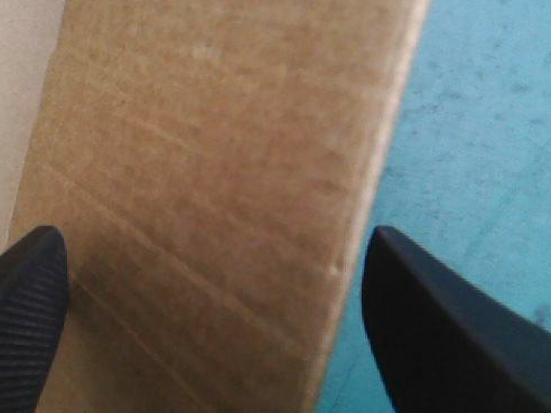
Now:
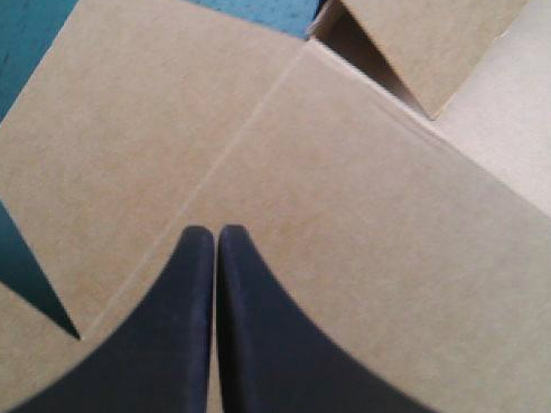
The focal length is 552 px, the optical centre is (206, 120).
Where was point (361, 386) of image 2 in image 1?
on the gripper
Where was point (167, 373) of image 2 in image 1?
on the gripper
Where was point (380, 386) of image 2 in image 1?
on the gripper
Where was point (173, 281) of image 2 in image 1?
on the gripper
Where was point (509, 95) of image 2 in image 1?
out of view
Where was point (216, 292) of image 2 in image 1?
on the gripper
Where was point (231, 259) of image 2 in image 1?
on the gripper
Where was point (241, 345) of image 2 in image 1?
on the gripper
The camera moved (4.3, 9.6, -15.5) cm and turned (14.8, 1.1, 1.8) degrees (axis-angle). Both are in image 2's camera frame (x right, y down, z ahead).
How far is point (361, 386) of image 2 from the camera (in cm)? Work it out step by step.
Match in image 1: it moves with the camera, so can't triangulate
Depth by eye ≈ 6.5 cm
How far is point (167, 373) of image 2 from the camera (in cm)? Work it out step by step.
Match in image 1: it moves with the camera, so can't triangulate
Depth by eye ≈ 6.8 cm
